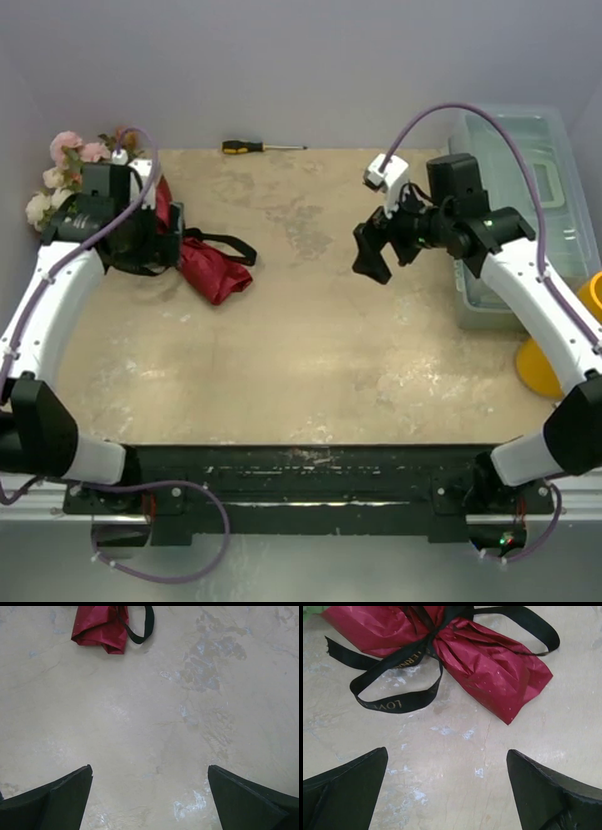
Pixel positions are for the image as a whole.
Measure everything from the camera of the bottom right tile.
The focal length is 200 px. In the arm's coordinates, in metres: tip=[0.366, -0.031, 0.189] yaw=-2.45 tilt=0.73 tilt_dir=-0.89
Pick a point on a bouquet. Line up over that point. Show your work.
Bouquet: at (475, 657)
Spot straight below the gripper: (450, 721)
Offset right in the picture ≈ 0.031 m
Offset up in the picture ≈ 0.088 m
Picture right, in the arm's axes = (cos(yaw), sin(yaw)) = (cos(-2.45), sin(-2.45)) = (-0.770, -0.638)
Picture up, in the arm's axes = (-sin(yaw), cos(yaw)) = (0.638, -0.770)
Move = offset right * picture right + offset up * picture up = 0.031 * (-0.770, -0.638) + 0.088 * (0.638, -0.770) = (0.032, -0.088) m
Target = tip + move = (0.366, -0.031) + (0.032, -0.088) = (0.398, -0.119) m
Distance to move = sqrt(0.032^2 + (-0.088)^2) = 0.094 m
Lined up to begin with (within 0.02 m)? 0.094 >= 0.02, so no
